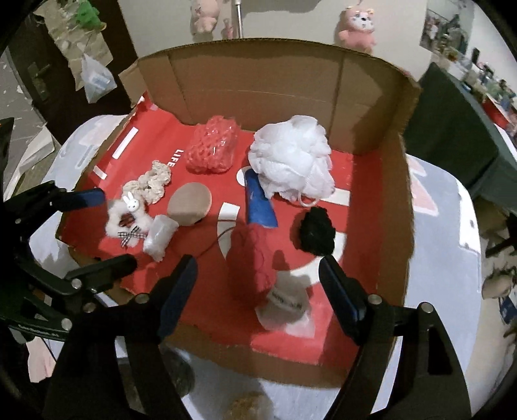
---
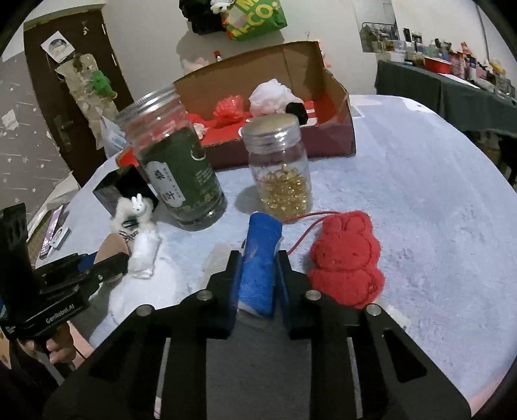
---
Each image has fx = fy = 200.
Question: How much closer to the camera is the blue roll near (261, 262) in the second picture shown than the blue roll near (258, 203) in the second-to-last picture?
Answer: 0.081 m

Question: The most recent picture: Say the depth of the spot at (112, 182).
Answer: About 0.184 m

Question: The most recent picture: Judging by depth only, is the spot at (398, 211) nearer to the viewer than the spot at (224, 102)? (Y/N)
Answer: Y

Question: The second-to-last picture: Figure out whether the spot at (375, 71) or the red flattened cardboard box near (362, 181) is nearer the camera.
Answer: The spot at (375, 71)

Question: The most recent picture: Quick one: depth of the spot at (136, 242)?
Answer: About 0.163 m

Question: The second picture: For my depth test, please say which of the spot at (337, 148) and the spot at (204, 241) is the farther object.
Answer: The spot at (337, 148)

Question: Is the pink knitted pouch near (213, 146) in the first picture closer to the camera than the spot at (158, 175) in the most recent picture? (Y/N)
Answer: N

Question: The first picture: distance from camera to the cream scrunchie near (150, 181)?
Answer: About 0.216 m

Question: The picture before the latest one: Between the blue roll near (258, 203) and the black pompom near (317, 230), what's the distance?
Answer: About 0.065 m

